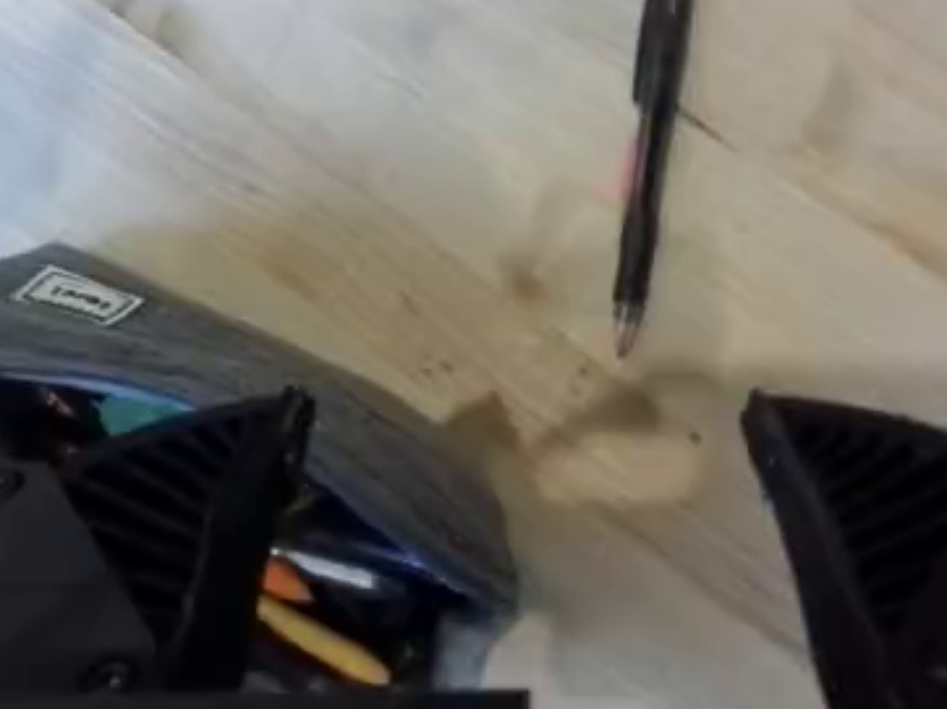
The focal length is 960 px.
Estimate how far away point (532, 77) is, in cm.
35.4
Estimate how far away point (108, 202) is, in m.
0.375
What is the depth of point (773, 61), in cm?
34.2
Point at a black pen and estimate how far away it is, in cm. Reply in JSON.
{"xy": [668, 14], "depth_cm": 34.5}
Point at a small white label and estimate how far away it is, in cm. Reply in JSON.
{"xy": [56, 289], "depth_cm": 33.0}
